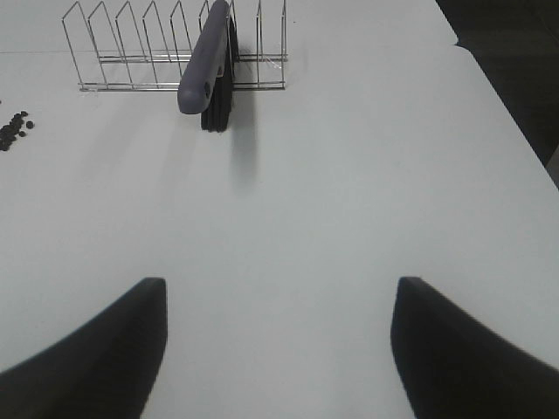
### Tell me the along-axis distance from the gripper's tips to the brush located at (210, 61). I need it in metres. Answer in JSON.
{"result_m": 0.372}

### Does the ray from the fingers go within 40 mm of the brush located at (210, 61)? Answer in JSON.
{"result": false}

